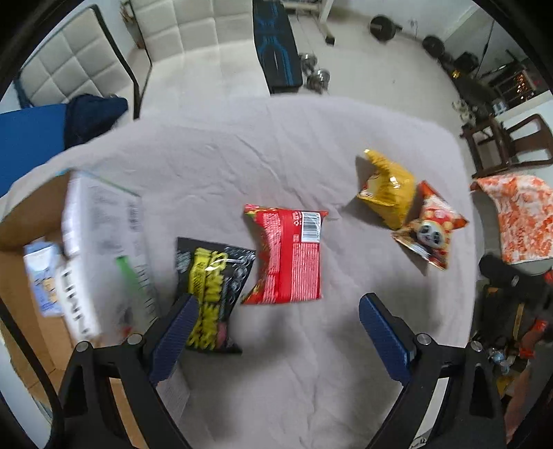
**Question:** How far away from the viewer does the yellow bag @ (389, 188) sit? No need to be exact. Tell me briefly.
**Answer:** The yellow bag @ (389, 188) appears at a camera distance of 19 cm.

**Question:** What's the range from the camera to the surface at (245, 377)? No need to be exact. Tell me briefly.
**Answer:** The camera sees the surface at (245, 377) at a depth of 20 cm.

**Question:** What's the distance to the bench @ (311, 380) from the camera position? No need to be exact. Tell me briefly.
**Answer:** The bench @ (311, 380) sits 21 cm from the camera.

